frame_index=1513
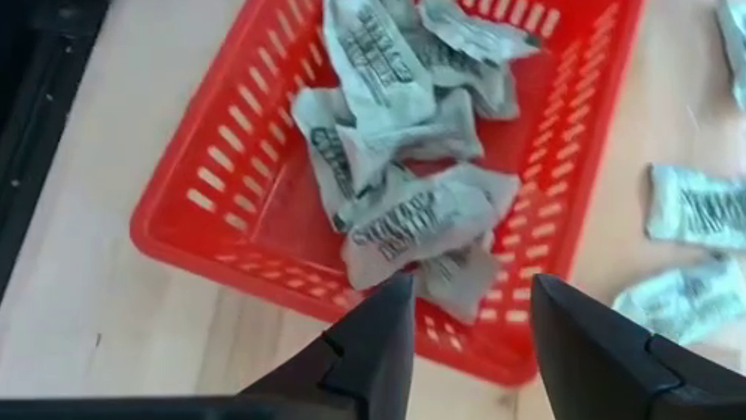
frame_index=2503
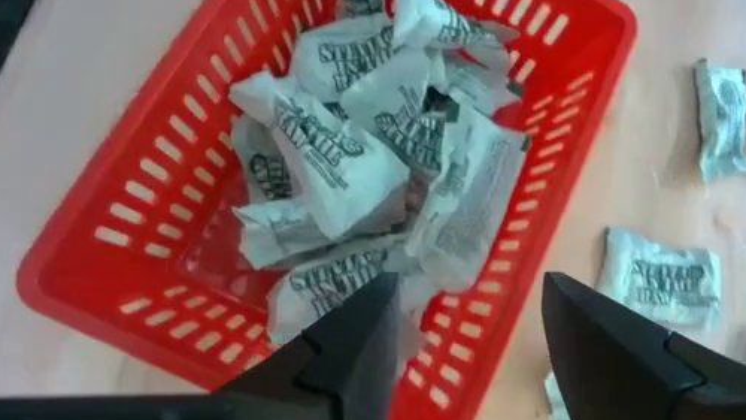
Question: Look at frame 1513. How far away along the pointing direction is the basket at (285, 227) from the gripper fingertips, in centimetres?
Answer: 7.1 cm

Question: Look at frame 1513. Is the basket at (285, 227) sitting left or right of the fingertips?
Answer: left

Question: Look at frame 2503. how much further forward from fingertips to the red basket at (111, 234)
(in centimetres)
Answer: 2.3 cm

